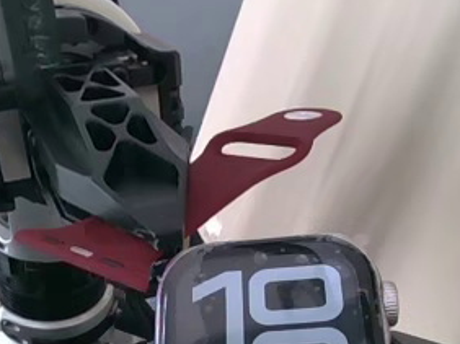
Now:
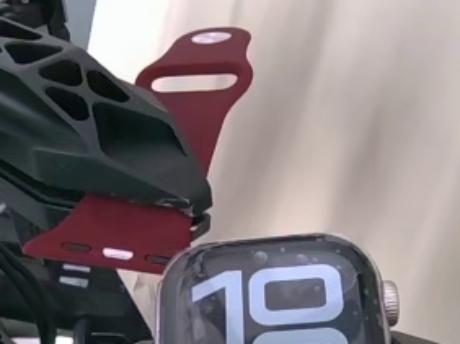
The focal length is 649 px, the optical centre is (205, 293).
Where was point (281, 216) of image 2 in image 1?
[413, 278]
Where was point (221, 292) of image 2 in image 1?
moved
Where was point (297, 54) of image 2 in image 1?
[447, 121]
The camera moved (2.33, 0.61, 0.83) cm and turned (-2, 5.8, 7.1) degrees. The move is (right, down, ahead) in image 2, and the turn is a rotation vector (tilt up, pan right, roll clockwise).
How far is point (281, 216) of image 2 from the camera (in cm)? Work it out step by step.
Same point in image 1: (413, 278)
Lens distortion: small
Corrected for the turn = (413, 278) rotated by (2, -5.8, -7.1) degrees = (338, 235)
Shift in x = 338 − 281 = 57 px
Pixels from centre = 338 − 205 = 133 px
Depth = (focal length × move right − pixels from centre × move ahead) / shift = (649 × 2.33 − 133 × 0.83) / 57 = (1512.17 − 110.39) / 57 = 1401.78 / 57 = 24.6 cm
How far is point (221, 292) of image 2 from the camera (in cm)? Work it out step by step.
Same point in image 1: it moved, so can't triangulate
Depth by eye ≈ 9.9 cm
